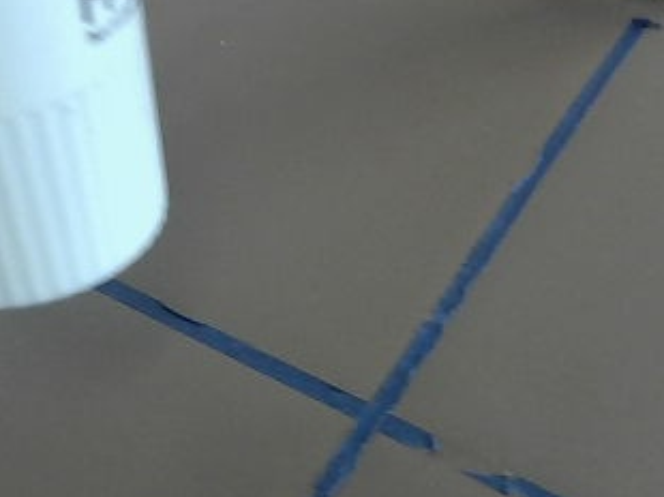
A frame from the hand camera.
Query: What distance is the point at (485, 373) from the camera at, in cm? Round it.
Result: Roughly 42 cm
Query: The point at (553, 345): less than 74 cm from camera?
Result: Yes
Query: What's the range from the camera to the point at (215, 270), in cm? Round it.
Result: Roughly 46 cm
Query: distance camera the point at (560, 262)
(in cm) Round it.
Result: Roughly 47 cm
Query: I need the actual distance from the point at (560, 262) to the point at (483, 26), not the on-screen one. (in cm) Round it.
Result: Roughly 21 cm
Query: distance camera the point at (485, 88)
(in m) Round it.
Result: Roughly 0.57 m
